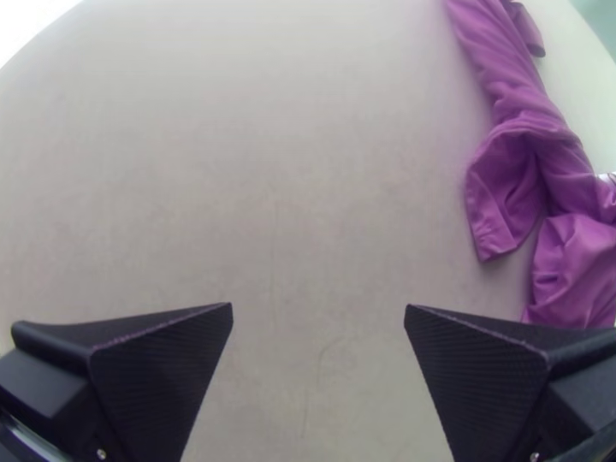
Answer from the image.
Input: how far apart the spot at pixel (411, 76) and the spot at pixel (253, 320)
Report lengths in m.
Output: 0.225
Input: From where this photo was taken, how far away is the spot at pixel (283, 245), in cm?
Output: 18.4
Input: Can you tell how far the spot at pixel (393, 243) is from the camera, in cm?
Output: 19.1
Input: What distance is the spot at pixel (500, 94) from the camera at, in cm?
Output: 19.1
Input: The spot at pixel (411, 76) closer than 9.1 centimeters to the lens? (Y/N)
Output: N
